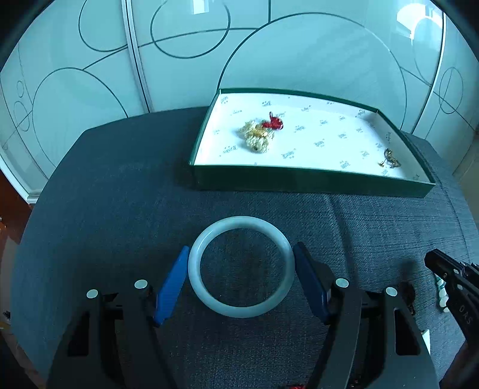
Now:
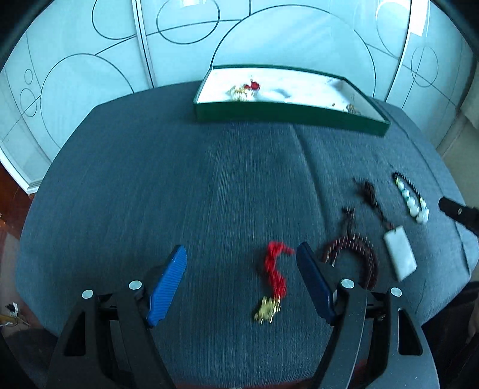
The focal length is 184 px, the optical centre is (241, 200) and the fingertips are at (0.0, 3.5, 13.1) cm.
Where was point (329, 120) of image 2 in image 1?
[373, 189]
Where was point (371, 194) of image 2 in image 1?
[410, 301]
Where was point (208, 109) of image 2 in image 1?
[211, 172]
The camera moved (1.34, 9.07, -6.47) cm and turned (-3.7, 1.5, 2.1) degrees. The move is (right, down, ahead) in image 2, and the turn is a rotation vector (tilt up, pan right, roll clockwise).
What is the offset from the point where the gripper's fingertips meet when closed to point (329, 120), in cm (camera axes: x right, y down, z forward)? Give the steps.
Same point in image 1: (373, 189)
Lens distortion: too large to triangulate
Depth ≈ 23.7 cm
Right of the camera ≈ 13.2 cm
Down from the camera ≈ -12.1 cm
Offset = (right, down, depth) - fingertips = (13.2, -12.1, 23.7) - (0.0, 3.5, 13.1) = (13.2, -15.6, 10.6) cm
If I closed now, would that point be between the fingertips? no
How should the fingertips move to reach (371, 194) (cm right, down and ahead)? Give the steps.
Same point in image 1: (410, 301)
Lens distortion: too large to triangulate
Depth ≈ 17.0 cm
Right of the camera ≈ 14.7 cm
Down from the camera ≈ -0.7 cm
Offset = (right, down, depth) - fingertips = (14.7, -0.7, 17.0) - (0.0, 3.5, 13.1) = (14.7, -4.2, 3.9) cm
If I closed now, would that point be between the fingertips? no
